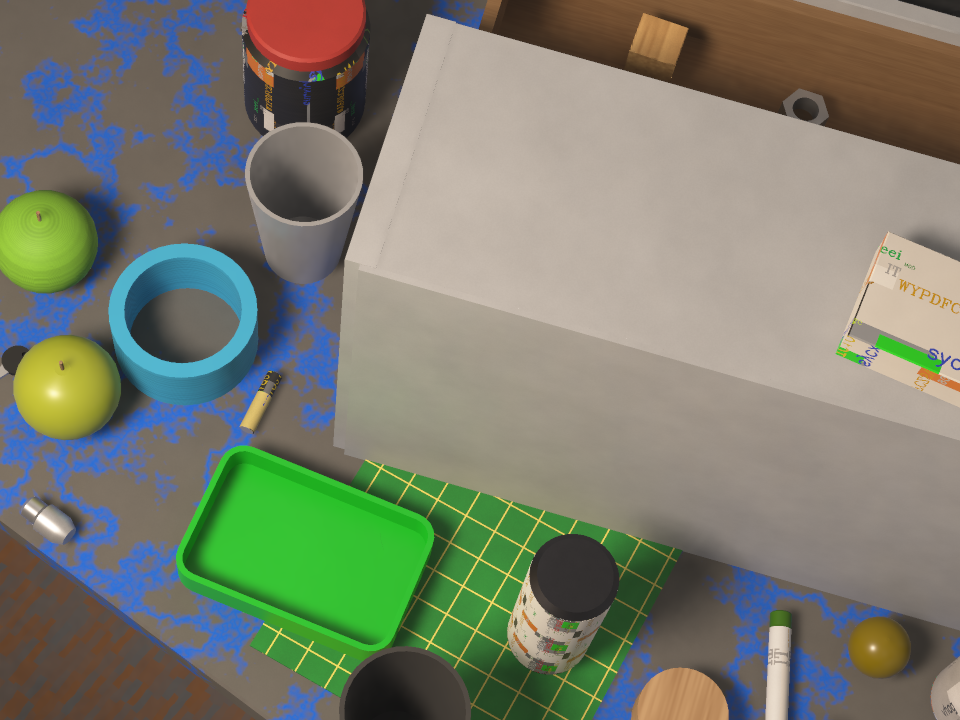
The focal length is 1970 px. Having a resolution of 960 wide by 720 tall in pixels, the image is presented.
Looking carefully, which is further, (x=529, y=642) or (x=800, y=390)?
(x=529, y=642)

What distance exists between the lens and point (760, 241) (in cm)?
108.0

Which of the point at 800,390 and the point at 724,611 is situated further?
the point at 724,611

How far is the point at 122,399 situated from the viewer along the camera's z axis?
1.311 metres

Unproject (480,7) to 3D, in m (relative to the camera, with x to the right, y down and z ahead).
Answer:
(0.000, -0.260, 1.457)

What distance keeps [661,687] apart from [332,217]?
362 millimetres

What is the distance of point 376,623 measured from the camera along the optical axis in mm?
1262

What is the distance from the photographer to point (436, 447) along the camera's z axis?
4.115 feet

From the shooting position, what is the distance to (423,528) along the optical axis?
127.2 cm

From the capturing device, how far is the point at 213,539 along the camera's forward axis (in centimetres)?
127.4

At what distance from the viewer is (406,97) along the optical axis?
1095 mm

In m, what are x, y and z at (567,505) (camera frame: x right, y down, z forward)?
(0.057, 0.095, 1.285)

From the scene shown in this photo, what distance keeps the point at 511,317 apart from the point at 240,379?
0.321m

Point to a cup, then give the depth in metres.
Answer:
(303, 191), 1.345 metres

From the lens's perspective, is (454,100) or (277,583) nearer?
(454,100)

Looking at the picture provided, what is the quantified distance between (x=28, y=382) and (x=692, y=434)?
426 millimetres

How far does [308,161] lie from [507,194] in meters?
0.273

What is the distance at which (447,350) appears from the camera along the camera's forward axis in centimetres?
111.5
